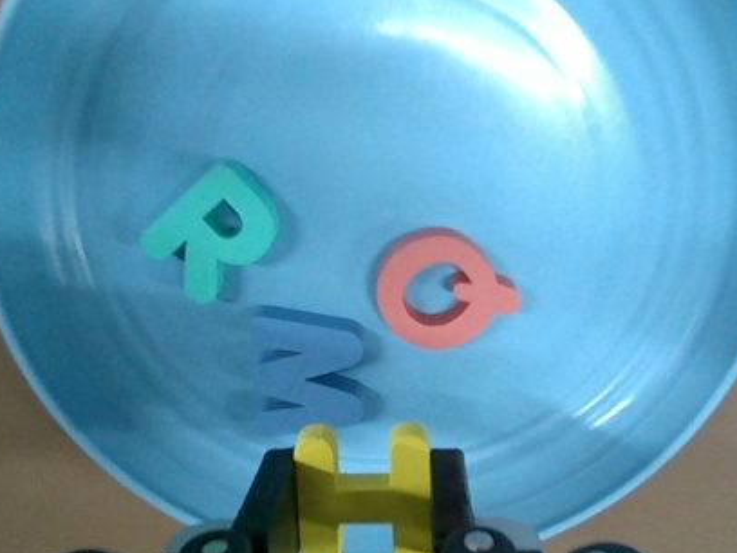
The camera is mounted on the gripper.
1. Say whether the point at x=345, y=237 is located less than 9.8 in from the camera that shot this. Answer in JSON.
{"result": true}
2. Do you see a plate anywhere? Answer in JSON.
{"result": true}
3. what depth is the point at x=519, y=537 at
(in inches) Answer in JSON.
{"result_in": 5.1}
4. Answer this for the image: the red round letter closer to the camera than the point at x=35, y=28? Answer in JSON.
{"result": false}
